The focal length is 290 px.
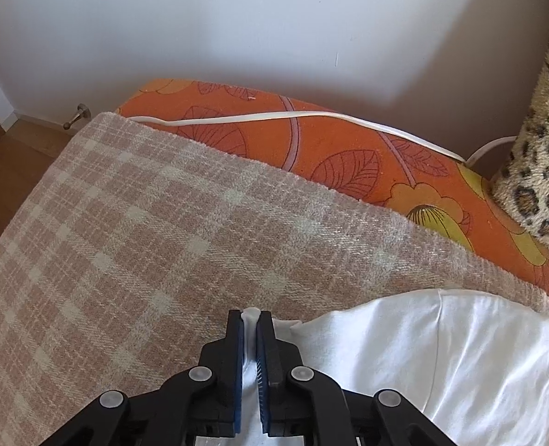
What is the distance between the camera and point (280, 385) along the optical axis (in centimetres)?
7.1

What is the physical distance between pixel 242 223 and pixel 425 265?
11.6cm

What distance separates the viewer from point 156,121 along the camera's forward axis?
0.747ft

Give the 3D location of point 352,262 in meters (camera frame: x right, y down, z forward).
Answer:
(0.045, 0.022, 0.158)

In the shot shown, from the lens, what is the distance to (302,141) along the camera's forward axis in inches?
8.27

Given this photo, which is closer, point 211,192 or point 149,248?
point 149,248

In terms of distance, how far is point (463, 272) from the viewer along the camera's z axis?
0.501 ft

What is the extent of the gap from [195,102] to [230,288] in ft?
0.604

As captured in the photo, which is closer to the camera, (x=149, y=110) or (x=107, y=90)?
(x=149, y=110)

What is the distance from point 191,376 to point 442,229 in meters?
0.177

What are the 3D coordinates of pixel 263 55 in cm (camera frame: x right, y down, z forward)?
(-0.9, -21.9, 32.7)

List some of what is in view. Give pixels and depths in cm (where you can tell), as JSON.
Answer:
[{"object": "white cord", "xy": [288, 114]}, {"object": "orange floral sheet", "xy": [357, 163], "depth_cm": 19.9}]

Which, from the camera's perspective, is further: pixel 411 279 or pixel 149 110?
pixel 149 110

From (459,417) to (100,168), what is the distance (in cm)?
30.5

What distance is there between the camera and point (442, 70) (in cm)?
22.9

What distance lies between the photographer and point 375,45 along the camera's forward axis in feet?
0.822

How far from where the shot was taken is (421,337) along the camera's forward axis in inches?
5.09

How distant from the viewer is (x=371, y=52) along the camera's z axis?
10.22 inches
